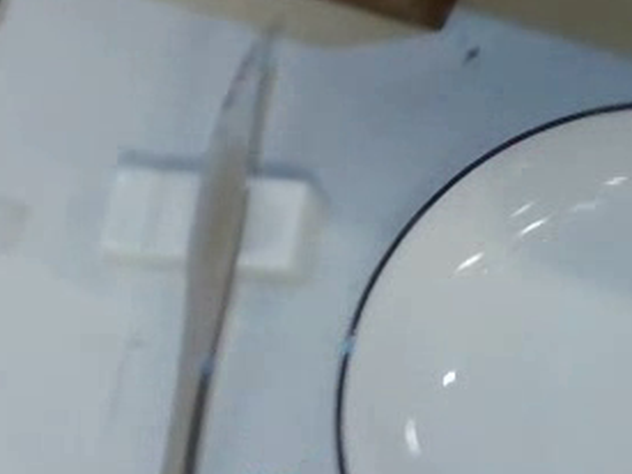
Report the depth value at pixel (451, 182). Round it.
42 centimetres

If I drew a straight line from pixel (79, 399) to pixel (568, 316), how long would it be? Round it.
17 centimetres

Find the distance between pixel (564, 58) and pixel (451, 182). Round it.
7 centimetres

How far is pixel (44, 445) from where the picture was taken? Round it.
48 centimetres

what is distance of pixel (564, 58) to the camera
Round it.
45 centimetres

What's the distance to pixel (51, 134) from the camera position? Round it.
51 centimetres

